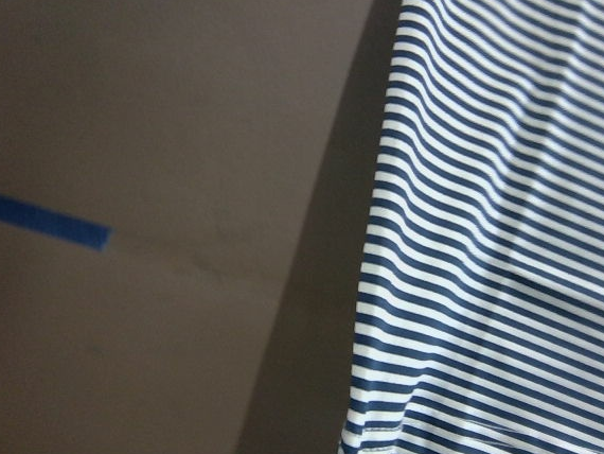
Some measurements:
How far is the point at [560, 36] from where the picture was taken?
1: 65.9 cm
2: 113.4 cm
3: 22.2 cm
4: 38.3 cm
=> 3
How much distance separates the camera from the point at [599, 402]?
1: 103.2 cm
2: 9.8 cm
3: 21.5 cm
4: 47.1 cm
=> 3
How far do you reckon the point at [75, 203] is from the point at [560, 36]?
1: 22.5 cm
2: 47.4 cm
3: 99.8 cm
4: 210.2 cm
=> 1
I'd like the distance from the camera to the point at [542, 449].
1: 182.3 cm
2: 20.8 cm
3: 42.9 cm
4: 88.4 cm
=> 2
What's the distance to the point at [211, 45] from the camera position?
1: 39.0 cm
2: 20.7 cm
=> 2
How much distance separates the camera from the point at [37, 193]?
1: 9.0 cm
2: 20.2 cm
3: 6.0 cm
4: 13.5 cm
=> 2
